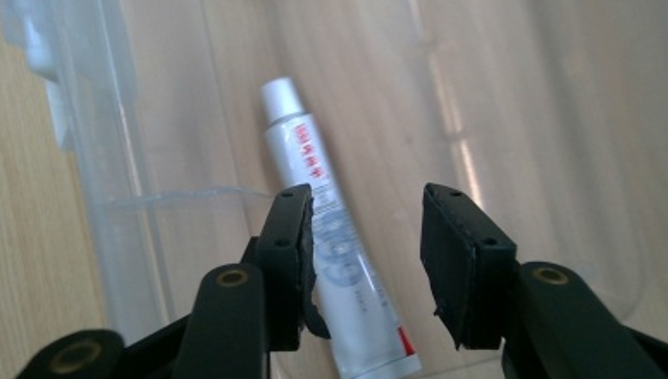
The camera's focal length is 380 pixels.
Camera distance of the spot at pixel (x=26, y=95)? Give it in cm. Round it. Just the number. 17
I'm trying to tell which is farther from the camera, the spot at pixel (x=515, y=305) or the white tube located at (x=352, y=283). white tube located at (x=352, y=283)
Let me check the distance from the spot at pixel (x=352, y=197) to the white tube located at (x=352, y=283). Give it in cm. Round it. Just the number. 4
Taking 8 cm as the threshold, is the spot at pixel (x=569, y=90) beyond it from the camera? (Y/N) Y
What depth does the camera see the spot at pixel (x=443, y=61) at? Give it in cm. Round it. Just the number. 17
